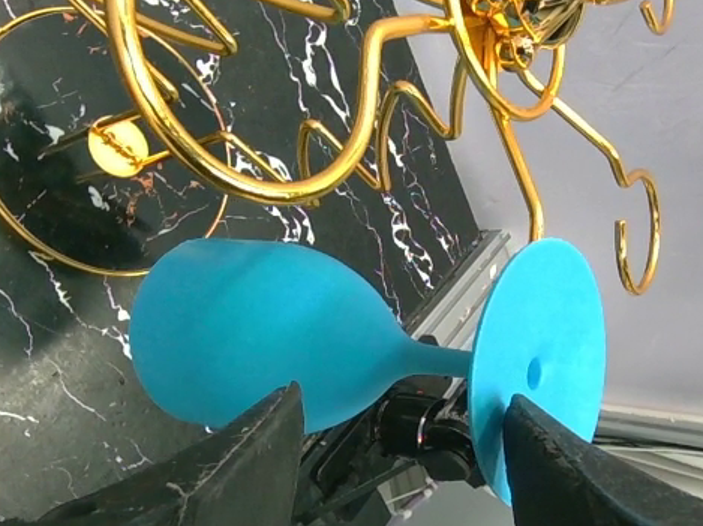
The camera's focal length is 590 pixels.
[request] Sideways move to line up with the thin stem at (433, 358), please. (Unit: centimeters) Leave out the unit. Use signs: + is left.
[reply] -1.0
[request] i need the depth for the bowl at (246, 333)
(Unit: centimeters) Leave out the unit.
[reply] 20.1
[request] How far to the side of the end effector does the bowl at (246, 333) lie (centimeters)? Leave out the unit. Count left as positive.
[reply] +5.4
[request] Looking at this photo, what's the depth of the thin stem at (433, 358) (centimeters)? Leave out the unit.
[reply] 18.5
